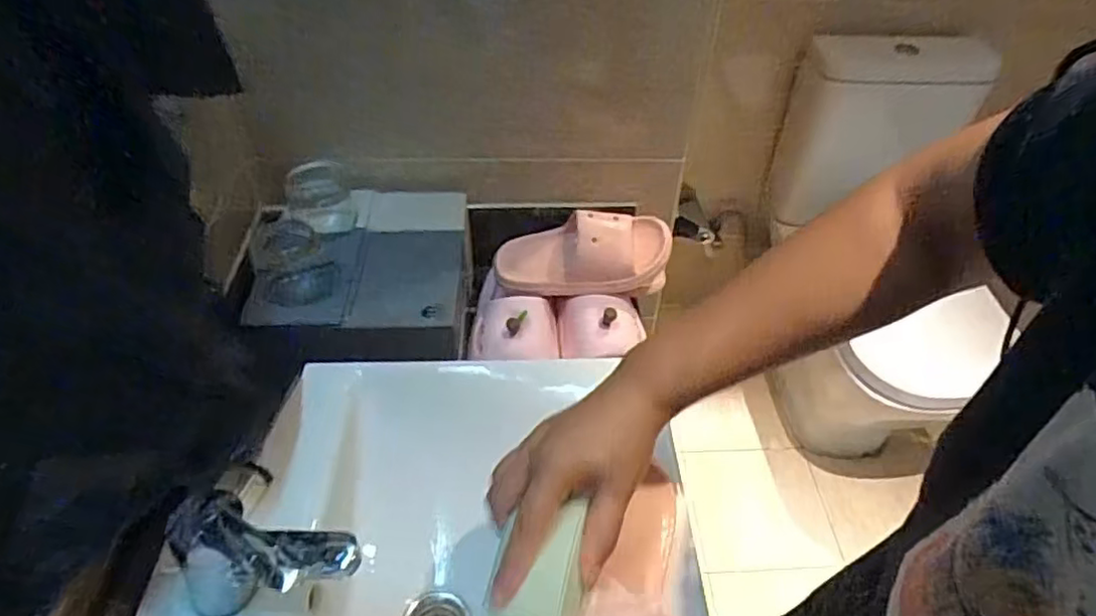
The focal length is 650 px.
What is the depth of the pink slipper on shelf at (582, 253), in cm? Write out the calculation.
Edge pixels: (496, 253), (670, 253)
True size ≈ 21.7 cm
Apparent size = 670 − 496 = 174 px
Distance = focal length × true size / apparent size = 650 × 21.7 / 174 = 81.1 cm
